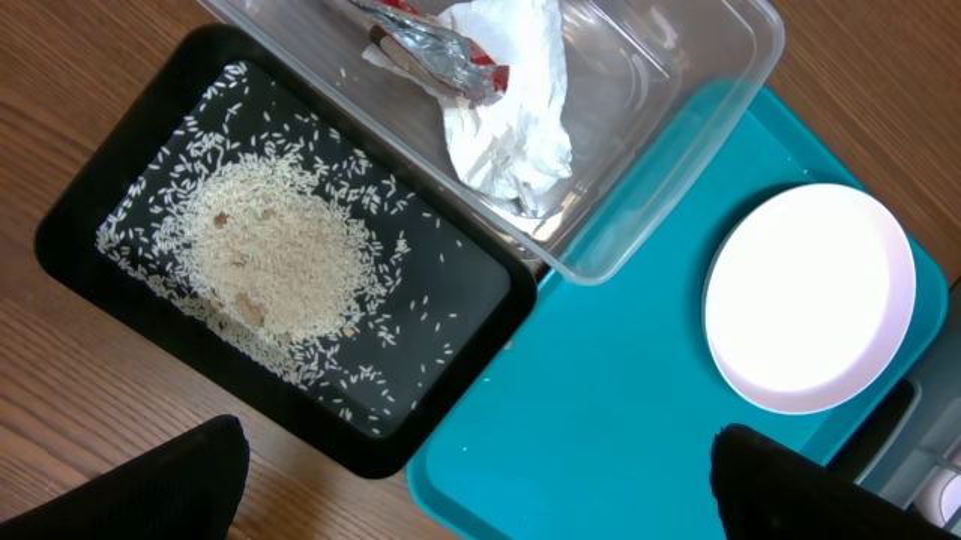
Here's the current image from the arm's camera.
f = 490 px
how far in front of the tool tip is the matte black tray at pixel <371, 447>, along the approach
[a] 16.4 inches [b] 8.0 inches [c] 33.8 inches [d] 69.4 inches
b
To point the jaws dead-on at the matte black tray at pixel <371, 447>, how much should they move horizontally and vertically in the tool frame?
[a] 3.3 inches to the left, 8.3 inches down [b] 3.3 inches to the right, 8.3 inches down [c] 3.3 inches to the right, 8.3 inches up [d] 3.3 inches to the left, 8.3 inches up
a
